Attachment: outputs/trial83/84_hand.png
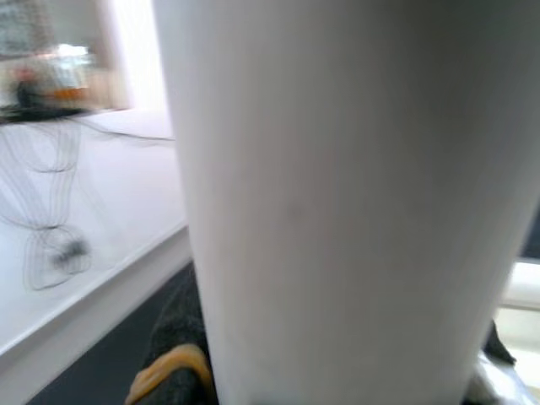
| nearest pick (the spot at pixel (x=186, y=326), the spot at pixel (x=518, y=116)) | spot at pixel (x=518, y=116) |
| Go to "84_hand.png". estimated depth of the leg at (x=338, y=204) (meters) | 0.05 |
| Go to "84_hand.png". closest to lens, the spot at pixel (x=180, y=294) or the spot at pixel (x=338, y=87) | spot at pixel (x=338, y=87) |
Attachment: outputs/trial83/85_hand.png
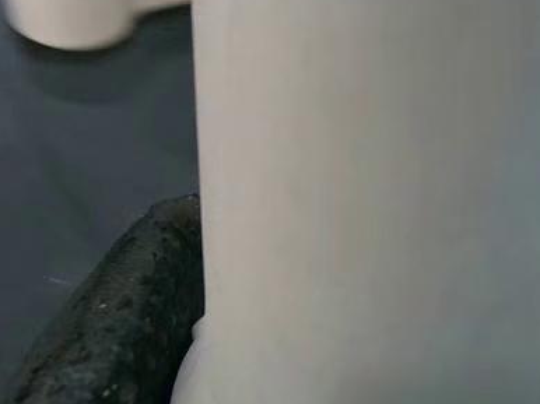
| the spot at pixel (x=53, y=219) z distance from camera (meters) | 0.18 |
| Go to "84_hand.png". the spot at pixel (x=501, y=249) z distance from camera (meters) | 0.05 |
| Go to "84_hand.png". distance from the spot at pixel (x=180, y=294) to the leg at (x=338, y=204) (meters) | 0.04 |
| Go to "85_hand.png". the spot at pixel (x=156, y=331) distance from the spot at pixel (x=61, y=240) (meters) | 0.12 |
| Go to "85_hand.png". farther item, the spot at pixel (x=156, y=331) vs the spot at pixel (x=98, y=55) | spot at pixel (x=98, y=55) |
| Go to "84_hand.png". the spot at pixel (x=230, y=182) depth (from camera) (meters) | 0.05 |
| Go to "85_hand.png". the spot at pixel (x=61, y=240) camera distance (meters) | 0.18 |
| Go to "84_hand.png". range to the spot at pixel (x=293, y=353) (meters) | 0.06 |
